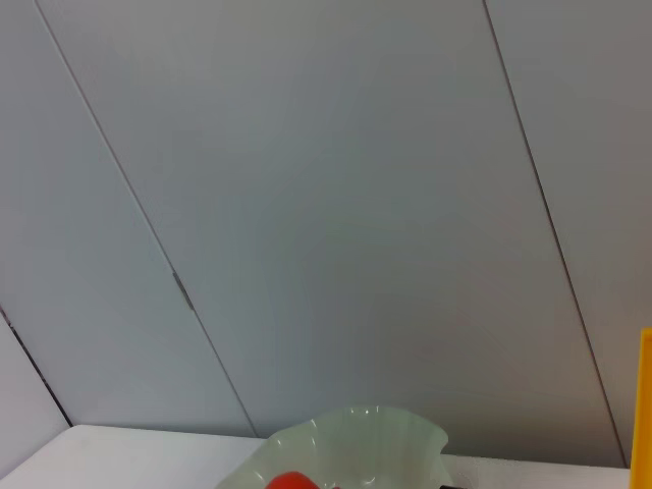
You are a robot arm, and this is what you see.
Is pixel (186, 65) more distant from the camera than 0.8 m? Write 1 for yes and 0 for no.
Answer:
0
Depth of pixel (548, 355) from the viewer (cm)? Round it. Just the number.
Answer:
49
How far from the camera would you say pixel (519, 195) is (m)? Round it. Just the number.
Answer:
0.44
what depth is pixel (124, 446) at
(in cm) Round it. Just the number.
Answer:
82
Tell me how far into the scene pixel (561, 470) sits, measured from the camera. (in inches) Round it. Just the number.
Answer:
19
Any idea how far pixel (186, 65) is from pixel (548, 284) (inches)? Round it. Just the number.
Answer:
14
